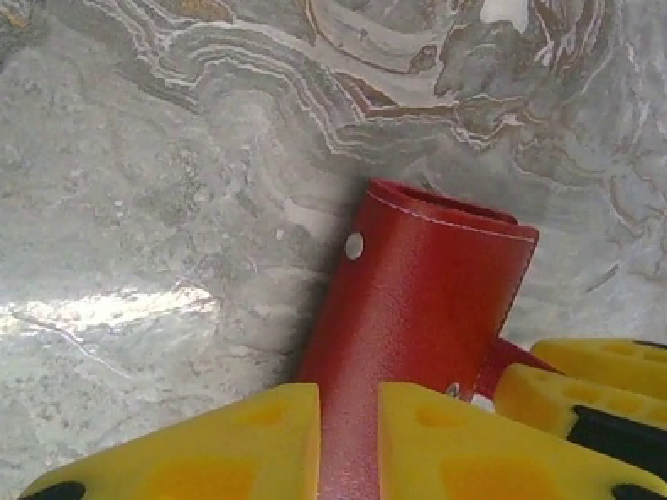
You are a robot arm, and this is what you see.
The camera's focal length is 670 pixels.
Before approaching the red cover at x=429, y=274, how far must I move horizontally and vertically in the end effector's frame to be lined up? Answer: It's 2.0 cm to the right and 2.2 cm down.
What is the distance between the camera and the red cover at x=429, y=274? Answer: Roughly 16.4 cm from the viewpoint.
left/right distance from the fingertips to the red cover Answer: It comes to 2.0 cm to the right.
